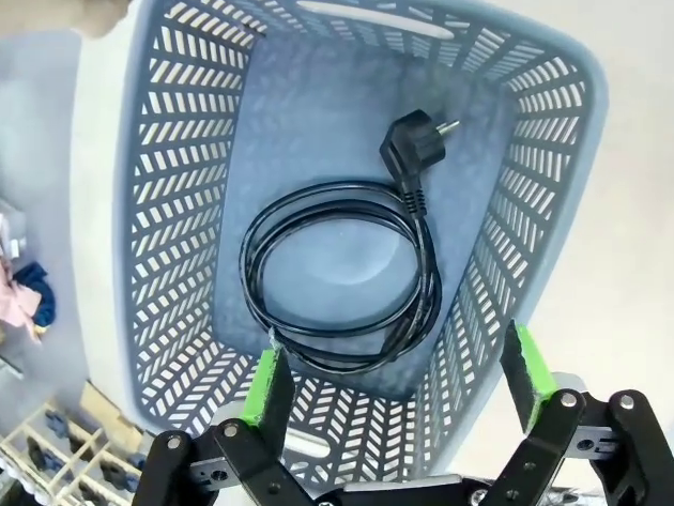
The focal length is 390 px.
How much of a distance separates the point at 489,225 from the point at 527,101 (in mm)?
89

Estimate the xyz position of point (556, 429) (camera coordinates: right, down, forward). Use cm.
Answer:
(5.3, 4.2, 7.6)

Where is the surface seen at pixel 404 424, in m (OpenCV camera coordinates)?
(0.059, 0.149, 0.312)

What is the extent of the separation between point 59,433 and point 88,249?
5.027 ft

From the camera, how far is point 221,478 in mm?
91

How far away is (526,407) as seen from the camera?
10.3 centimetres

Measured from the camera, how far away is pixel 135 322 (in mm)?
236

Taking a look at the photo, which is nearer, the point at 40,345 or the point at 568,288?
the point at 568,288

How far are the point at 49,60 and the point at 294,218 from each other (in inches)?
75.37

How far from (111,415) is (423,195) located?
2555 mm

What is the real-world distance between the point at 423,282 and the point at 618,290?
6.87 inches

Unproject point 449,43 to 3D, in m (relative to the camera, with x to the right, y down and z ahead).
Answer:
(0.061, -0.114, 0.184)

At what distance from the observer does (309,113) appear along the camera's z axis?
0.901 feet

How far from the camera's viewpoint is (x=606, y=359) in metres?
0.29

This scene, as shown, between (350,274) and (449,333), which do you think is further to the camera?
(350,274)

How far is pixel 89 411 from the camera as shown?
6.885 feet

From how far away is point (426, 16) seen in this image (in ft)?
0.49

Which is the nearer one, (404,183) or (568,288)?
(404,183)

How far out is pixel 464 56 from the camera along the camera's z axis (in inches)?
7.81

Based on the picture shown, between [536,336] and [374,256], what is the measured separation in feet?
0.51

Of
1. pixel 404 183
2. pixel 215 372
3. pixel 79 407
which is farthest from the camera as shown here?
pixel 79 407

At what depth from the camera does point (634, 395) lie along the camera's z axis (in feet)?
0.26

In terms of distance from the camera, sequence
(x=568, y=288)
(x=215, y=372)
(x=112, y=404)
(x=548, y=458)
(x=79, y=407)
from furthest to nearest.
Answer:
(x=79, y=407) > (x=112, y=404) > (x=215, y=372) > (x=568, y=288) > (x=548, y=458)
